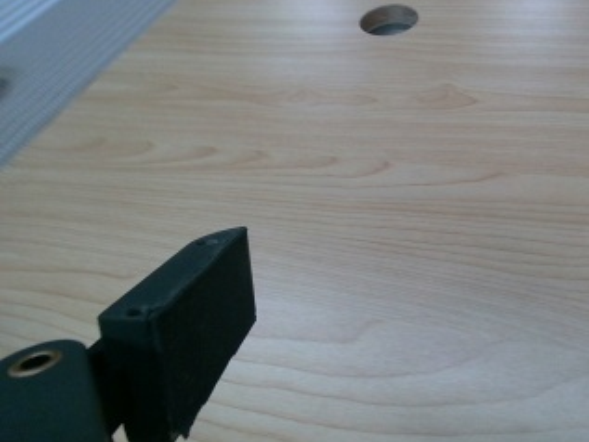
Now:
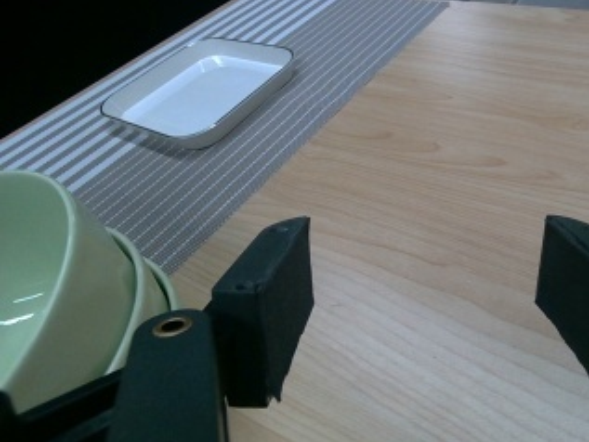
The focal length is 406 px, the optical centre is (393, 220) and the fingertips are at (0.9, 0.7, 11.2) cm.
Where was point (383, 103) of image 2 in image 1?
[102, 105]
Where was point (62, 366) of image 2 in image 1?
out of view
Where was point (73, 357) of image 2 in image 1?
out of view
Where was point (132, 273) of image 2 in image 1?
out of view
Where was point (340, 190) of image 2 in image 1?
[35, 215]
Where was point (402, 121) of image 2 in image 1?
[119, 123]
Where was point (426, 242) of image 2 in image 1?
[118, 255]
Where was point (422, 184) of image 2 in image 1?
[127, 191]
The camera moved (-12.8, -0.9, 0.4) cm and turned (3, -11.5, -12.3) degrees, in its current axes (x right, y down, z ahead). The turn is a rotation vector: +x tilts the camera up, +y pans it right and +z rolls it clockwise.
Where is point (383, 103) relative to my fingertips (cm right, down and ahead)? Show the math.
Same point in image 1: (102, 105)
Lens distortion: small
Without the rotation = (102, 105) rotated by (-3, 11.5, 12.3) degrees = (238, 94)
Parallax in x = 238 - 383 = -145 px
Pixels from centre = 238 - 393 = -155 px
Depth = (focal length * move right - pixels from centre * move ahead) / parallax = (406 * (-12.8) - (-155) * 0.4) / (-145) = (-5196.8 - (-62)) / (-145) = -5134.8 / (-145) = 35.4 cm
Right of the camera = (x - centre x) * depth / focal length = (383 - 393) * 35.4 / 406 = -0.9 cm
Down from the camera = (y - centre y) * depth / focal length = (103 - 220) * 35.4 / 406 = -10.2 cm
From the fingertips = (right, down, depth) - fingertips = (-0.9, -10.2, 35.4) - (0.9, 0.7, 11.2) = (-1.8, -10.9, 24.2) cm
Between the fingers? no
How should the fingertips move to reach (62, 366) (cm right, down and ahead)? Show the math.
Same point in image 1: out of view, so can't triangulate
Depth: about 10.1 cm
Right of the camera = (x - centre x) * depth / focal length = (62 - 393) * 10.1 / 406 = -8.2 cm
Down from the camera = (y - centre y) * depth / focal length = (366 - 220) * 10.1 / 406 = 3.6 cm
From the fingertips = (right, down, depth) - fingertips = (-8.2, 3.6, 10.1) - (0.9, 0.7, 11.2) = (-9.1, 2.9, -1.1) cm
Between the fingers? no
